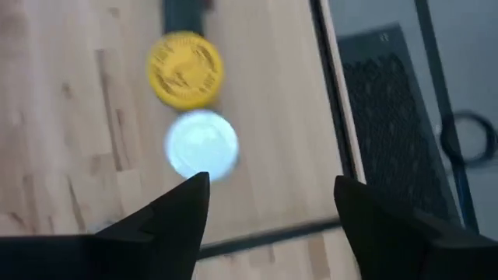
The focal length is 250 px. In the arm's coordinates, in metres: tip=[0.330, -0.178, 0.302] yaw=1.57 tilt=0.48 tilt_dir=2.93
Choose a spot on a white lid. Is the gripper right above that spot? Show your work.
White lid: at (201, 144)
Spot straight below the gripper: (244, 175)
Offset right in the image ≈ -0.036 m
Offset up in the image ≈ 0.022 m
Image right, in the arm's axes = (cos(yaw), sin(yaw)) = (cos(1.57), sin(1.57)) = (0.001, 1.000)
Image up, in the arm's axes = (-sin(yaw), cos(yaw)) = (-1.000, 0.001)
Move = offset right * image right + offset up * image up = -0.036 * (0.001, 1.000) + 0.022 * (-1.000, 0.001) = (-0.022, -0.036) m
Goal = tip + move = (0.330, -0.178) + (-0.022, -0.036) = (0.308, -0.214) m
Length of the move = sqrt((-0.022)^2 + (-0.036)^2) = 0.042 m
Lined up (within 0.02 m)? 0.042 >= 0.02, so no
